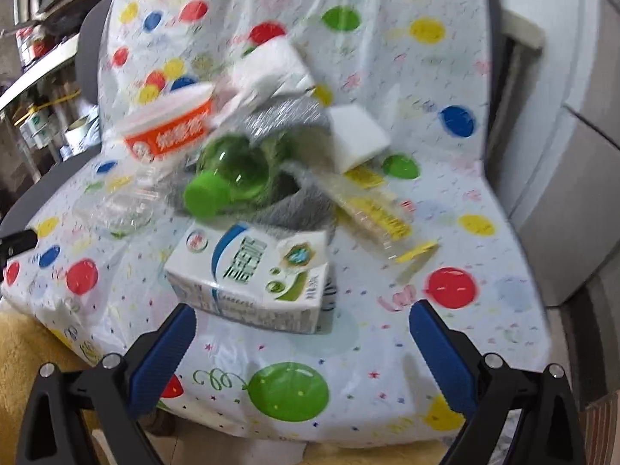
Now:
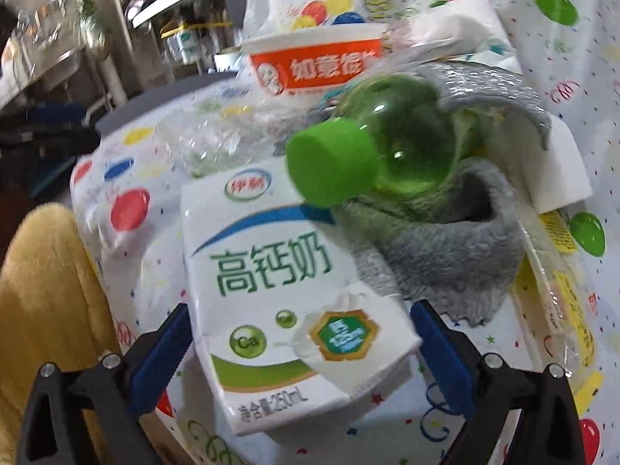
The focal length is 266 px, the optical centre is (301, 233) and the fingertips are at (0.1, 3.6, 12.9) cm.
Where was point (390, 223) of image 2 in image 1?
[248, 215]
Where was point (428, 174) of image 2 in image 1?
[258, 182]
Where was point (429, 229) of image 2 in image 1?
[269, 209]
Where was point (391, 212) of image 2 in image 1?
[245, 209]
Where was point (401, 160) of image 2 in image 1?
[241, 180]
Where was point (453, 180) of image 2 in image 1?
[273, 179]
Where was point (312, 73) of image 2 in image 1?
[171, 140]
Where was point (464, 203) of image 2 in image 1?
[285, 187]
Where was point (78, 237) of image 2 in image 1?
[36, 325]
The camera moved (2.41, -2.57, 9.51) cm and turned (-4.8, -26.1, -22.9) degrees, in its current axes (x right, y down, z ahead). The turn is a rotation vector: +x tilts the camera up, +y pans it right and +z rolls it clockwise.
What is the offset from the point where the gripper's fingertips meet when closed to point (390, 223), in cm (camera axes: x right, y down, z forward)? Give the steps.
In image 1: (248, 215)
Lens distortion: small
Without the rotation = (248, 215) rotated by (4.8, 26.1, 22.9) degrees = (385, 197)
Parallax in y = 197 - 223 = -26 px
Pixels from centre = 197 - 233 = -36 px
Depth = (focal length * move down - pixels from centre * move ahead) / parallax = (266 * (-2.57) - (-36) * 9.51) / (-26) = (-683.62 - (-342.36)) / (-26) = -341.26 / (-26) = 13.1 cm
Right of the camera ≈ 4.6 cm
Down from the camera ≈ -0.5 cm
From the fingertips = (right, down, depth) - fingertips = (4.6, -0.5, 13.1) - (0.1, 3.6, 12.9) = (4.5, -4.1, 0.2) cm
Between the fingers? no
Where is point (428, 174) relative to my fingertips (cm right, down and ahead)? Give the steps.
In image 1: (258, 182)
Lens distortion: too large to triangulate
Depth by eye ≈ 12.3 cm
Right of the camera ≈ 6.5 cm
Down from the camera ≈ -3.0 cm
From the fingertips = (right, down, depth) - fingertips = (6.5, -3.0, 12.3) - (0.1, 3.6, 12.9) = (6.4, -6.6, -0.6) cm
Between the fingers? no
